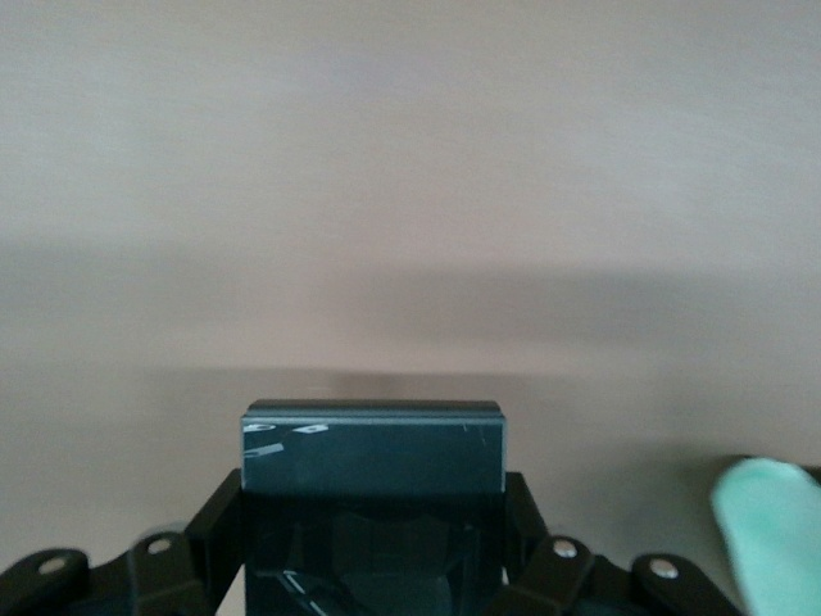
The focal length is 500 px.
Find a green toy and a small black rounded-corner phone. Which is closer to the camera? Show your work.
Green toy: at (770, 531), depth ≈ 20.0 cm
Small black rounded-corner phone: at (373, 493), depth ≈ 13.6 cm
Compare the depths: 13.6 < 20.0
Closer to the camera: small black rounded-corner phone
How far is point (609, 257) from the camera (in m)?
0.205
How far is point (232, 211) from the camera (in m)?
0.192
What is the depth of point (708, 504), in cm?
23.1
